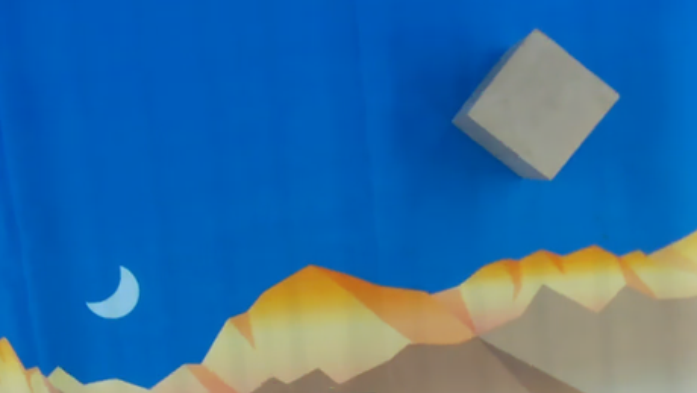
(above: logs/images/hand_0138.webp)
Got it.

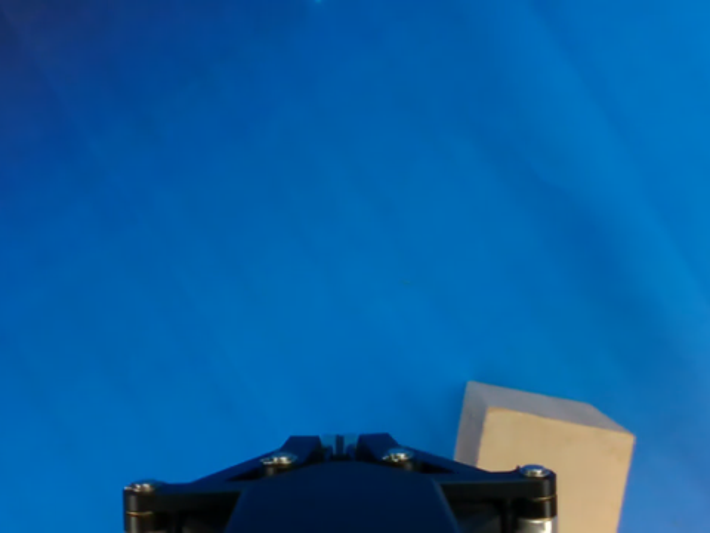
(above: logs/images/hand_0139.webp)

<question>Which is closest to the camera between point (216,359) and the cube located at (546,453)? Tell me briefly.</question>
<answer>That's the cube located at (546,453).</answer>
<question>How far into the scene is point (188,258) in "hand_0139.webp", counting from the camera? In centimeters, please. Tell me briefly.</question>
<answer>About 33.3 cm.</answer>
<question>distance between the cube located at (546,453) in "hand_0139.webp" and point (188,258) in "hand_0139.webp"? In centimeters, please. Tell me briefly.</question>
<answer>About 19.0 cm apart.</answer>
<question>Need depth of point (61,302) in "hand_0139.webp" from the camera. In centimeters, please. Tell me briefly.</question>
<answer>I'd say 33.7 cm.</answer>
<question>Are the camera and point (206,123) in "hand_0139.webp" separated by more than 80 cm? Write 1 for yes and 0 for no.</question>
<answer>0</answer>
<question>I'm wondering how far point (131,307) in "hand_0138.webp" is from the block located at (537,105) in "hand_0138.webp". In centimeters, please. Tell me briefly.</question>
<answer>I get 28.4 cm.</answer>
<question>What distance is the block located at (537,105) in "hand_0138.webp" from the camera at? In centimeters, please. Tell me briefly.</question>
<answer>Looks like 38.0 cm.</answer>
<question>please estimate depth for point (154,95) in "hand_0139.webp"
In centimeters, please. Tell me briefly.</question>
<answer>Roughly 33.3 cm.</answer>
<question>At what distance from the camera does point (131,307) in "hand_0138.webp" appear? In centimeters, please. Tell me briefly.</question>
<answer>It's about 44.7 cm away.</answer>
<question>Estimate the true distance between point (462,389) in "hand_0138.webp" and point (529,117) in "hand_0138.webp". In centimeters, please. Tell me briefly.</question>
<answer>roughly 18.4 cm</answer>
